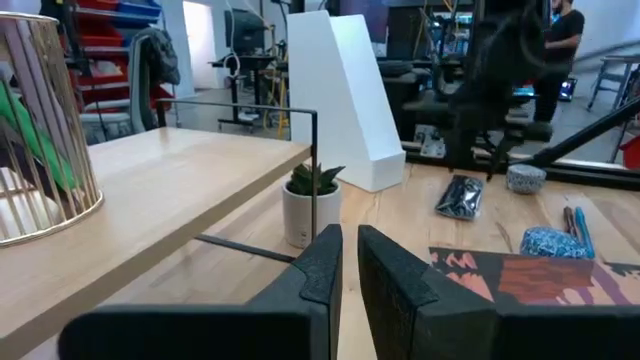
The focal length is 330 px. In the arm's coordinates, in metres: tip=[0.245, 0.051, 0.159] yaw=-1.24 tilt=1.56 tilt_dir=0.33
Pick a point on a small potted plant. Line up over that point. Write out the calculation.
Small potted plant: at (305, 205)
Spot straight below the gripper: (348, 325)
Error right in the picture ≈ -0.032 m
Error up in the picture ≈ 0.265 m
Picture right, in the arm's axes = (cos(yaw), sin(yaw)) = (cos(-1.24), sin(-1.24)) = (0.325, -0.946)
Picture up, in the arm's axes = (-sin(yaw), cos(yaw)) = (0.946, 0.325)
Move = error right × picture right + error up × picture up = -0.032 × (0.325, -0.946) + 0.265 × (0.946, 0.325) = (0.240, 0.116) m
Target = tip + move = (0.245, 0.051) + (0.240, 0.116) = (0.485, 0.167) m
Distance to move = √(0.240² + 0.116²) = 0.267 m
Lined up already (within 0.02 m)? 0.267 ≥ 0.02, so no
